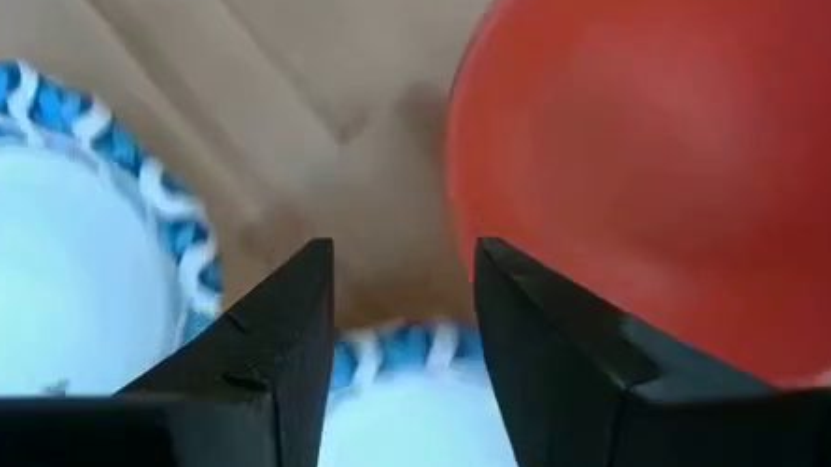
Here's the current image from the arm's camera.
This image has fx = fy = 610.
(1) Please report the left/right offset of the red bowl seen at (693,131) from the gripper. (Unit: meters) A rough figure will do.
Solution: right by 0.11
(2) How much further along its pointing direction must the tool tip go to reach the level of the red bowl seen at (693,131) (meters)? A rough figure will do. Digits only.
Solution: 0.12
